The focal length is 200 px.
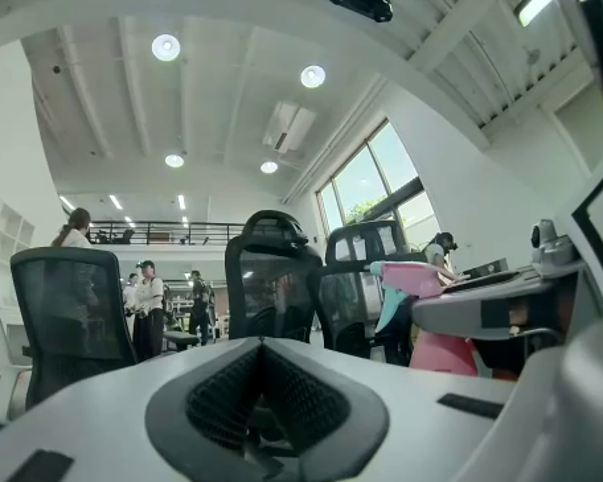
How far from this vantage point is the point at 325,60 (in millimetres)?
3302

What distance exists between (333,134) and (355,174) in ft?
3.89

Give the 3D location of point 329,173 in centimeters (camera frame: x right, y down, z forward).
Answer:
(79.4, -179.5, 527.1)

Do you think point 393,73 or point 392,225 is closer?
point 392,225

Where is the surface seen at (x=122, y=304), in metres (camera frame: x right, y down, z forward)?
(-0.465, 0.177, 0.384)

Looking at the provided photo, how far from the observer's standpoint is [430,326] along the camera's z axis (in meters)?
0.14

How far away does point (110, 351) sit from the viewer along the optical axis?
36.5 cm

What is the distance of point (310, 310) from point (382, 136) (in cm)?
451.7

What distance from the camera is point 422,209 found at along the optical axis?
3668 mm

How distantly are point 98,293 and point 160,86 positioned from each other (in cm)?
522.3

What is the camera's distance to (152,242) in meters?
4.52

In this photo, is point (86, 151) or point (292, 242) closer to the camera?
point (292, 242)

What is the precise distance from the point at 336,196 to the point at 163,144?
5129mm

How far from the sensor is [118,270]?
0.38m

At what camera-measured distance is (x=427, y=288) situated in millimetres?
171

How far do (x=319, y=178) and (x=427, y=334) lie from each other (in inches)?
220.82

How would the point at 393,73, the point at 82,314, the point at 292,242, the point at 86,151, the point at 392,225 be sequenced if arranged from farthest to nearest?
the point at 86,151
the point at 393,73
the point at 392,225
the point at 292,242
the point at 82,314

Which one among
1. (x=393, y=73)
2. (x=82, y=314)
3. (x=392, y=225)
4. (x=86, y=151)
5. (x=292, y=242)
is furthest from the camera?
(x=86, y=151)

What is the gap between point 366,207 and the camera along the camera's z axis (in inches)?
188.06

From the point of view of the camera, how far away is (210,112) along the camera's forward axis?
4.00 metres

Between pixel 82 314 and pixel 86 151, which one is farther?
pixel 86 151

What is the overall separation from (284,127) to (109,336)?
4947 millimetres

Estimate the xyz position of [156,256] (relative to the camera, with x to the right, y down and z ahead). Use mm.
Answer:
(-3723, 438, 4305)
